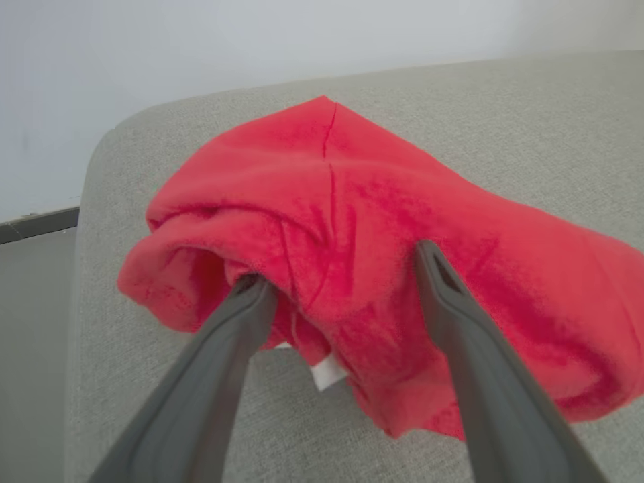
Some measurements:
Input: Depth-wise, point [59, 83] or point [424, 56]: which comes first?
Output: point [59, 83]
Input: Please tell me the depth of the big grey fabric-upholstered seat at [571, 114] as seen from the camera. Use cm. Digits only.
Output: 30.7
Input: Tell me the distance from the camera to point [109, 109]. Use cm. Digits only.
Output: 56.2
